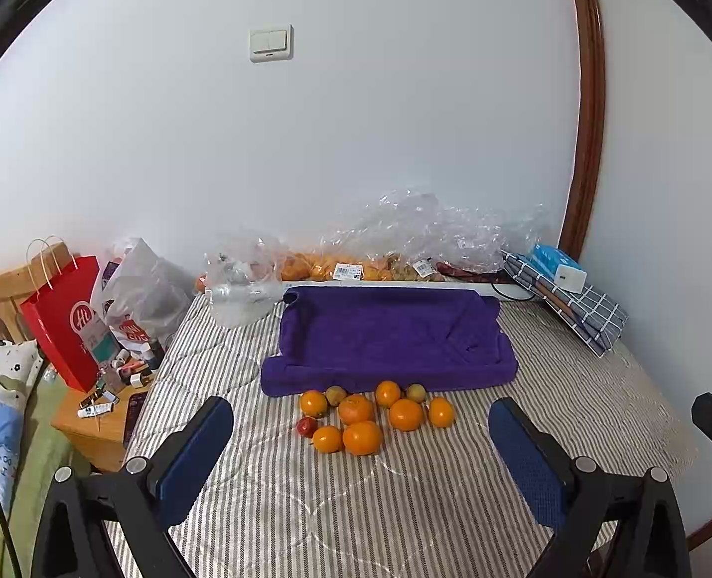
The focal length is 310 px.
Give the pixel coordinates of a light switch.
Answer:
(271, 42)

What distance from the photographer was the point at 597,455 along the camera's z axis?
271mm

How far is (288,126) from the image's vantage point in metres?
0.57

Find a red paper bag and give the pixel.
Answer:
(63, 315)

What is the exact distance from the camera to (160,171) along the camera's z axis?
56.2cm

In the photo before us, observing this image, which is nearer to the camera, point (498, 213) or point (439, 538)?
point (439, 538)

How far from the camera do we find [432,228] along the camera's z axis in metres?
0.66

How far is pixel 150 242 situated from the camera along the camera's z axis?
0.64 m

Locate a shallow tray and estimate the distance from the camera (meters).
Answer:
(389, 340), 0.479 meters

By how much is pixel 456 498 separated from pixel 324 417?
7.39 inches

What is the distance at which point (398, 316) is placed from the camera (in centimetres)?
53.5

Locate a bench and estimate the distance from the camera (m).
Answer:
(367,504), 0.254 m

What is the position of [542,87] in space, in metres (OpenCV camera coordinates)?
(0.461, -0.521, 0.537)

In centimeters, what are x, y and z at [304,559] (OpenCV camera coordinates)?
(-5.0, 24.9, 19.8)

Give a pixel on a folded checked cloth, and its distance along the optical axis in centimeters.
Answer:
(571, 300), 48.3 centimeters

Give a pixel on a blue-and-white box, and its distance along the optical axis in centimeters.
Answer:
(561, 265), 55.5 centimeters

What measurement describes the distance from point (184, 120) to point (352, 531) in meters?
0.77

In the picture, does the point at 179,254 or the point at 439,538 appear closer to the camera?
the point at 439,538

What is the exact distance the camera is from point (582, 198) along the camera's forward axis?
0.65 meters

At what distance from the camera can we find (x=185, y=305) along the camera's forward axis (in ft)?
2.18

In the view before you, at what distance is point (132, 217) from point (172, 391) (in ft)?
1.62

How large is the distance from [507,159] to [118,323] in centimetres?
101.2

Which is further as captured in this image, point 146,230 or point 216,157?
point 146,230
